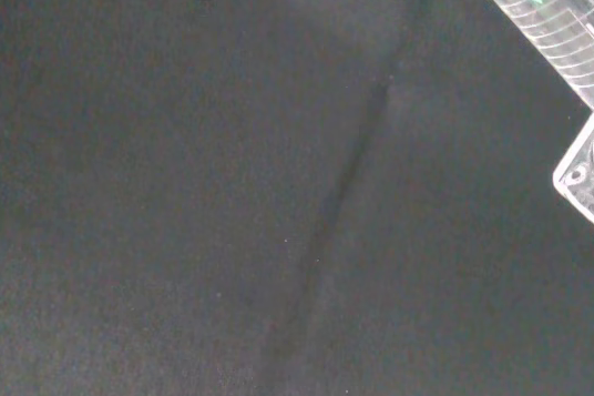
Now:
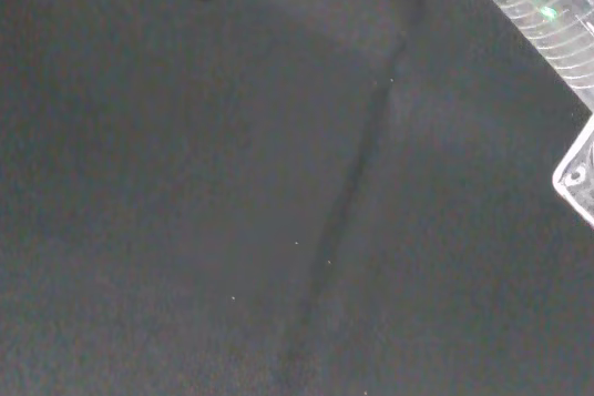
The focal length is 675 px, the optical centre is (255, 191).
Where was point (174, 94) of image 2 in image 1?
[166, 84]
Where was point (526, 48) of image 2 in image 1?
[527, 47]
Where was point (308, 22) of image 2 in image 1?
[308, 13]
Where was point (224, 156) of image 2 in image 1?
[215, 150]
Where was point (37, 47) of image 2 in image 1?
[23, 30]
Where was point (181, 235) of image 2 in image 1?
[168, 229]
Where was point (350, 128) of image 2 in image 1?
[346, 123]
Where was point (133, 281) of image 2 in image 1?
[117, 275]
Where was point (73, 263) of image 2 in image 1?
[56, 255]
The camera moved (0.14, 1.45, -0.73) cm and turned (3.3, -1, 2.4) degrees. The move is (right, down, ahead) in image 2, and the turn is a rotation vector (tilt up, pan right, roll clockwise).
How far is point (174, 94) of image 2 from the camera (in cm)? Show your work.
Match in image 1: (166, 84)
Lens distortion: small
With the camera's turn undone = (166, 84) rotated by (-3.3, 1, -2.4) degrees = (175, 127)
Disparity in y = 127 - 94 = 33 px
Pixels from centre = 127 - 191 = -64 px
Depth = (focal length · move down - pixels from centre · move ahead) / disparity = (675 · 1.45 - (-64) · (-0.73)) / 33 = (978.75 - 46.72) / 33 = 932.03 / 33 = 28.2 cm
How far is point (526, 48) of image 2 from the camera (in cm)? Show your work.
Match in image 1: (527, 47)
Lens distortion: small
With the camera's turn undone = (527, 47) rotated by (-3.3, 1, -2.4) degrees = (532, 75)
Disparity in y = 75 - 48 = 27 px
Pixels from centre = 75 - 191 = -116 px
Depth = (focal length · move down - pixels from centre · move ahead) / disparity = (675 · 1.45 - (-116) · (-0.73)) / 27 = (978.75 - 84.68) / 27 = 894.07 / 27 = 33.1 cm
